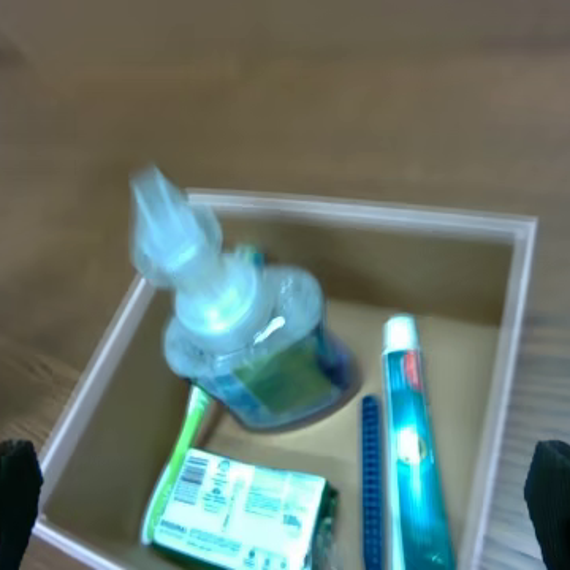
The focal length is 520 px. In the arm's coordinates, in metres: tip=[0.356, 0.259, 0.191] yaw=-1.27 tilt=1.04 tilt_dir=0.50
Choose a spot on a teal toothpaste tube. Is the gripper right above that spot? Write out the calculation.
Teal toothpaste tube: pixel (418, 521)
Spot straight below the gripper: (400, 565)
Error right in the picture ≈ 0.013 m
Error up in the picture ≈ 0.018 m
Picture right, in the arm's axes = (cos(yaw), sin(yaw)) = (cos(-1.27), sin(-1.27)) = (0.296, -0.955)
Picture up, in the arm's axes = (-sin(yaw), cos(yaw)) = (0.955, 0.296)
Move = error right * picture right + error up * picture up = 0.013 * (0.296, -0.955) + 0.018 * (0.955, 0.296) = (0.021, -0.007) m
New position = tip + move = (0.356, 0.259) + (0.021, -0.007) = (0.377, 0.252) m
Length of the move = sqrt(0.021^2 + (-0.007)^2) = 0.022 m
Lined up (within 0.02 m)? 0.022 >= 0.02, so no
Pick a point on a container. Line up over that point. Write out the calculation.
Container: pixel (429, 262)
Spot straight below the gripper: (400, 565)
Error right in the picture ≈ 0.038 m
Error up in the picture ≈ 0.134 m
Picture right, in the arm's axes = (cos(yaw), sin(yaw)) = (cos(-1.27), sin(-1.27)) = (0.296, -0.955)
Picture up, in the arm's axes = (-sin(yaw), cos(yaw)) = (0.955, 0.296)
Move = error right * picture right + error up * picture up = 0.038 * (0.296, -0.955) + 0.134 * (0.955, 0.296) = (0.139, 0.003) m
New position = tip + move = (0.356, 0.259) + (0.139, 0.003) = (0.495, 0.262) m
Length of the move = sqrt(0.139^2 + 0.003^2) = 0.139 m
Already lined up (within 0.02 m)? 0.139 >= 0.02, so no
